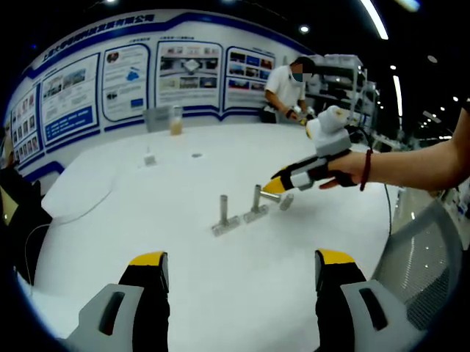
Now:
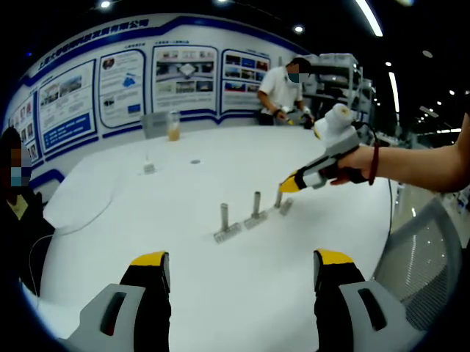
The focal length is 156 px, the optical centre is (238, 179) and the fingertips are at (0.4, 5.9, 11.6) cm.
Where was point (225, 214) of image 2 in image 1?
[224, 206]
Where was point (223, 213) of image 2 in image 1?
[222, 205]
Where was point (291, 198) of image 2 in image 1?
[291, 194]
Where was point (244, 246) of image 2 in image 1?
[243, 240]
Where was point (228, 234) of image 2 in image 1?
[227, 227]
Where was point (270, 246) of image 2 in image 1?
[270, 241]
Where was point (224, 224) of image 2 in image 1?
[223, 216]
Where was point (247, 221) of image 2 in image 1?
[247, 215]
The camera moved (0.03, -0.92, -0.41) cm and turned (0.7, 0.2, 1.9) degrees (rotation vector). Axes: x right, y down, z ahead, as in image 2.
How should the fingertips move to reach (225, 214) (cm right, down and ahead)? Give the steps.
In image 1: (224, 206)
Lens distortion: small
With the camera's turn undone = (224, 206) rotated by (-0.7, -0.2, -1.9) degrees = (224, 208)
Disparity in y = 208 − 214 = -6 px, too small to triangulate
Estimated depth ≈ 25.2 cm
Right of the camera ≈ -2.3 cm
Down from the camera ≈ 5.7 cm
Offset = (right, down, depth) − fingertips = (-2.3, 5.7, 25.2) − (0.4, 5.9, 11.6) = (-2.7, -0.2, 13.6) cm
Between the fingers? no
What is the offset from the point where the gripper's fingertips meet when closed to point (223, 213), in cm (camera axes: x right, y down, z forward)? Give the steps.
In image 1: (222, 205)
Lens distortion: small
With the camera's turn undone = (222, 205) rotated by (-0.7, -0.2, -1.9) degrees = (222, 207)
Disparity in y = 207 − 213 = -6 px, too small to triangulate
Estimated depth ≈ 25.0 cm
Right of the camera = (x − centre x) × depth / focal length = (223 − 238) × 25.0 / 156 = -2.4 cm
Down from the camera = (y − centre y) × depth / focal length = (213 − 179) × 25.0 / 156 = 5.4 cm
Offset = (right, down, depth) − fingertips = (-2.4, 5.4, 25.0) − (0.4, 5.9, 11.6) = (-2.8, -0.5, 13.4) cm
Between the fingers? no
